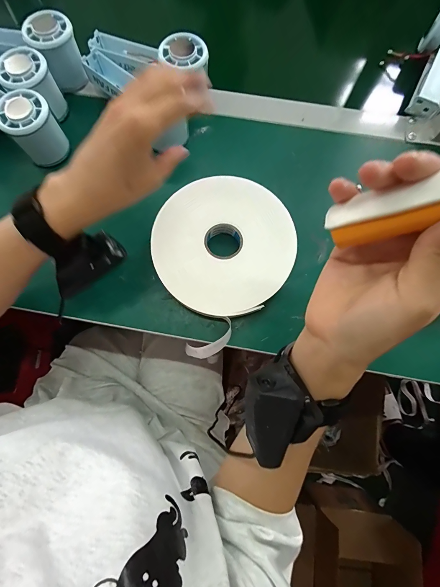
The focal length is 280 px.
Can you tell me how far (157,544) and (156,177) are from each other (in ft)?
0.90

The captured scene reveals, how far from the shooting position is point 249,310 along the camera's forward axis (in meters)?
0.30

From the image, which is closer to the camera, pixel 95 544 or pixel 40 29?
pixel 95 544

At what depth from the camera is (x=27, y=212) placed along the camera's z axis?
21.3 centimetres

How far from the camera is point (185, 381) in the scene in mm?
450

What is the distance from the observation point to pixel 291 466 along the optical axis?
0.755ft

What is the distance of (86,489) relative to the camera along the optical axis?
20.1cm

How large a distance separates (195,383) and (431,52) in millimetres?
575

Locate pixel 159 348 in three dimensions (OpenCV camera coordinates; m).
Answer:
(-0.103, 0.095, 0.467)

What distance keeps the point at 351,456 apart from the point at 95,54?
0.87 m

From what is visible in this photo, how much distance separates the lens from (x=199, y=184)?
0.33 meters

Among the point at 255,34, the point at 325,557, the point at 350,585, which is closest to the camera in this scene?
the point at 325,557

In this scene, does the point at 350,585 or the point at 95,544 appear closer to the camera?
the point at 95,544

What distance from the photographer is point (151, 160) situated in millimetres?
226

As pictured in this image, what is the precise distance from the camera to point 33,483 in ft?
0.62

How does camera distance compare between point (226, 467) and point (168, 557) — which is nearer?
point (168, 557)

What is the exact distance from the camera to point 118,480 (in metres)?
0.21

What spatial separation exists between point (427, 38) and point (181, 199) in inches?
15.92

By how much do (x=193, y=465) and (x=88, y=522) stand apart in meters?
0.13

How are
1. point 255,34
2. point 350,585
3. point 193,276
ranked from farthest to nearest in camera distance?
point 255,34 → point 350,585 → point 193,276

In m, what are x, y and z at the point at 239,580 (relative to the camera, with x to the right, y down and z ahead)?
(0.013, 0.194, 0.181)

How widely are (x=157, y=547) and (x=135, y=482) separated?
0.159ft

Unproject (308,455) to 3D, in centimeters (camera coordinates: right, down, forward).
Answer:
(7.3, 13.6, 22.9)
